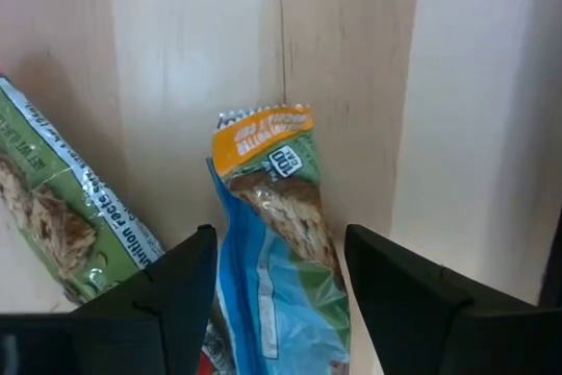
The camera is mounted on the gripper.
Is the green bar at pixel (x=44, y=213) less than 10 centimeters from the gripper's fingertips? Write 1 for yes and 0 for no. -> 1
What move in the plane at right angles to the fingers makes the tool tip face the blue bar at pixel (x=279, y=240) head-on? -> 0.4 centimeters left, then 1.0 centimeters up
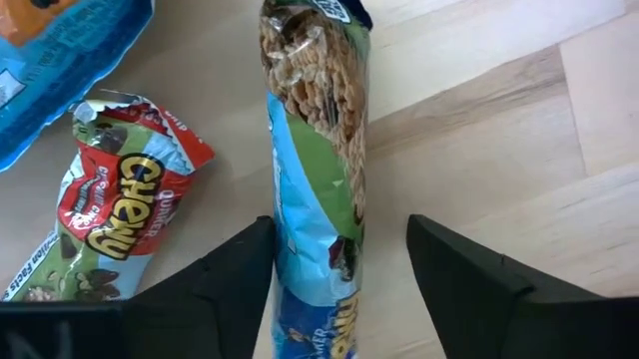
Is the blue-and-green bar at pixel (x=315, y=199) less than 2 centimeters from the gripper's fingertips? Write 1 for yes and 0 for no. -> 0
What move in the plane at right angles to the fingers makes the tool tip face the blue wrapper at pixel (x=60, y=69) head-on? -> 7.4 centimeters left, then 5.3 centimeters up
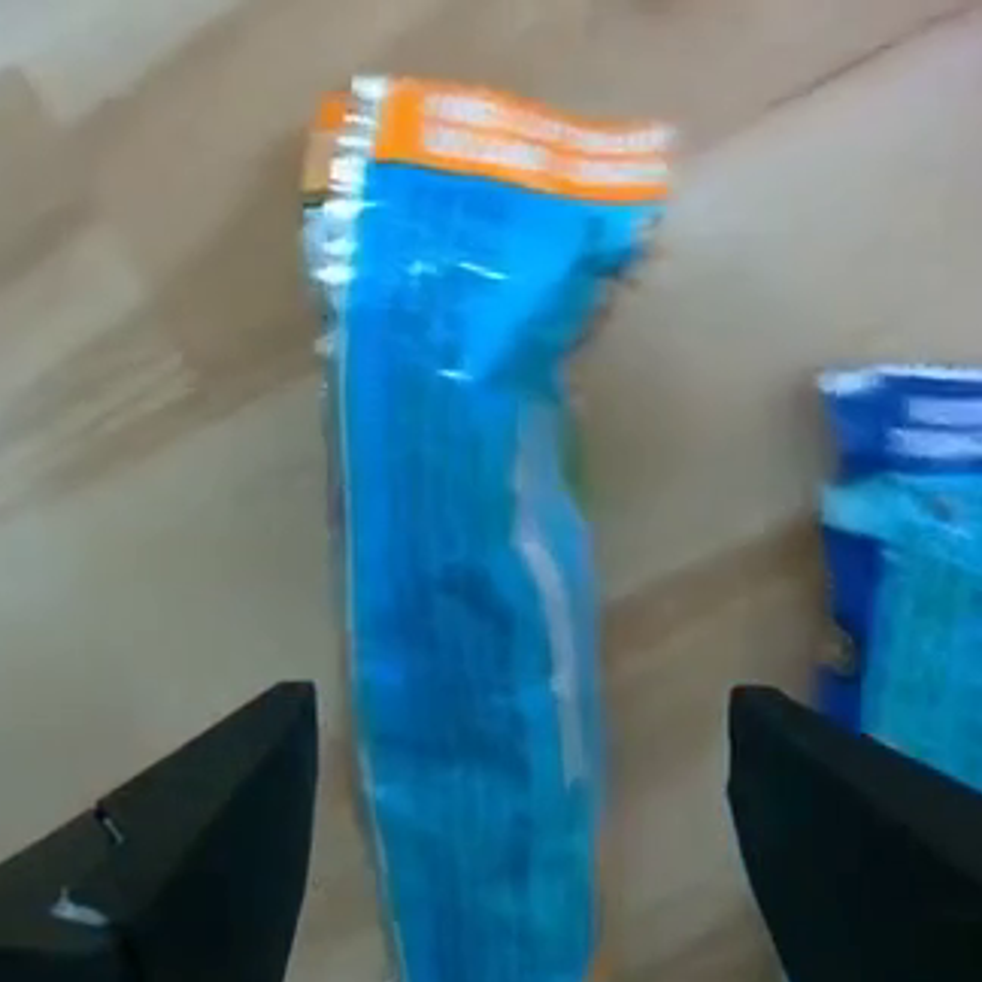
Is the light blue bar at pixel (x=471, y=577) less than 1 centimeter from the gripper's fingertips? Write 1 for yes and 0 for no. -> 0
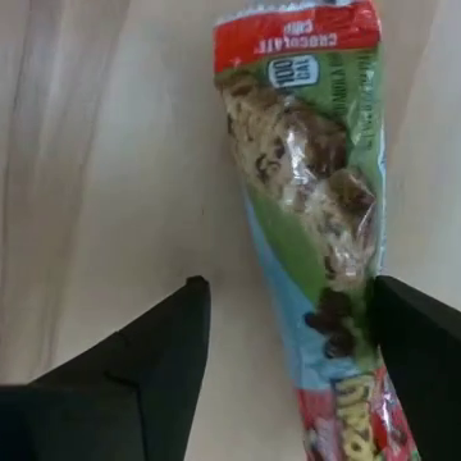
Is the chocolate-chip bar at pixel (x=305, y=192) less than 2 centimeters from the gripper's fingertips? Write 1 for yes and 0 for no. -> 0
